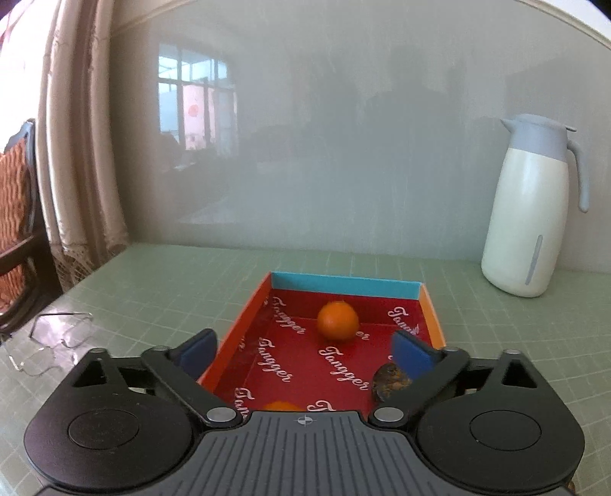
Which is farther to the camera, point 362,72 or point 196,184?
point 196,184

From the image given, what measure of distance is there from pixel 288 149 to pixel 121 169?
408mm

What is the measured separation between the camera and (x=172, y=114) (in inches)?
18.40

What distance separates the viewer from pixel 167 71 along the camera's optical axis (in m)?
0.429

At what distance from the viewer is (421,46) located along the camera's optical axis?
13.14 inches

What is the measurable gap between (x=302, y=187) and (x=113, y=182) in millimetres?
417

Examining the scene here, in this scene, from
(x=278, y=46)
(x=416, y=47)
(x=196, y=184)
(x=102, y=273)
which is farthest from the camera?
(x=196, y=184)

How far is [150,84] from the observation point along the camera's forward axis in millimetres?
445

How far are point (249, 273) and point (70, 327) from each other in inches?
11.14

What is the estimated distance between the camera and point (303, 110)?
1.396 feet

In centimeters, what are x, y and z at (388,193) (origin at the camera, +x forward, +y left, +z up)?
(45.2, -13.7, 11.6)

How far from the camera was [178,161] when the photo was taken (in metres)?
0.506

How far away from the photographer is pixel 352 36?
0.353 metres

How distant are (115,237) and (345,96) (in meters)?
0.553

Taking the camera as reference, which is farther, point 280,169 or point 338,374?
point 280,169

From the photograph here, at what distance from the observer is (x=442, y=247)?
46.5cm

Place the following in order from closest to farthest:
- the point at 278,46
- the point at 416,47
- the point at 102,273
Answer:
the point at 416,47 → the point at 278,46 → the point at 102,273

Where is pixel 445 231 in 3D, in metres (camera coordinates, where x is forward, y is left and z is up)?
(0.453, -0.241, 0.056)

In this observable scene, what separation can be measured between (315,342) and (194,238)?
396 mm

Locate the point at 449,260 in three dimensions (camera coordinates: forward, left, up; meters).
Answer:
(0.469, -0.258, 0.006)

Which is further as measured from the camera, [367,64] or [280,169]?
[280,169]

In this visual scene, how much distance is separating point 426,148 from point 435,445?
0.455 metres

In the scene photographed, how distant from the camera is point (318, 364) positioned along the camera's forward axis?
0.258 m
